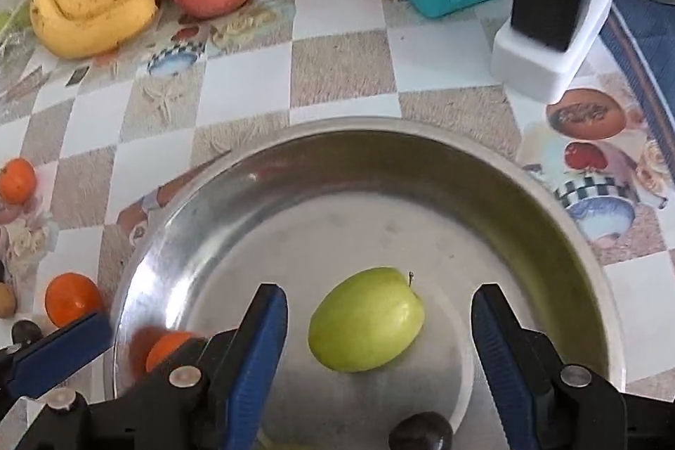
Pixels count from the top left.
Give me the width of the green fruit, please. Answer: My estimate is 2.0 inches.
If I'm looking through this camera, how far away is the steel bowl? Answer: Roughly 6.4 inches from the viewpoint.
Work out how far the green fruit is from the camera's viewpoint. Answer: 6.5 inches or so.
